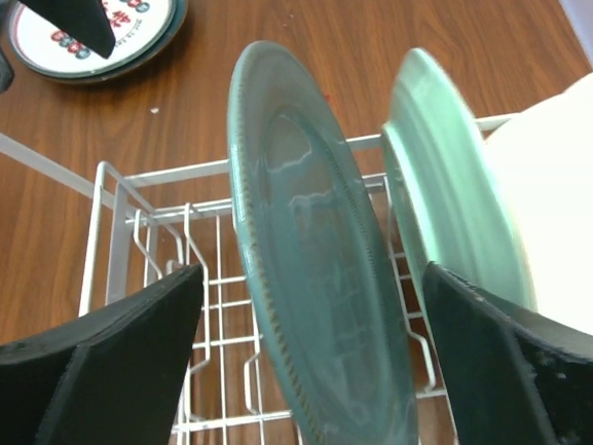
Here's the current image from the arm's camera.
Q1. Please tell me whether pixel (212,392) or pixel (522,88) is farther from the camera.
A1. Pixel (522,88).

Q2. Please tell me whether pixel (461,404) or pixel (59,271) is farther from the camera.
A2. Pixel (59,271).

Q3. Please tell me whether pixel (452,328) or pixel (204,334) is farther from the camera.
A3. Pixel (204,334).

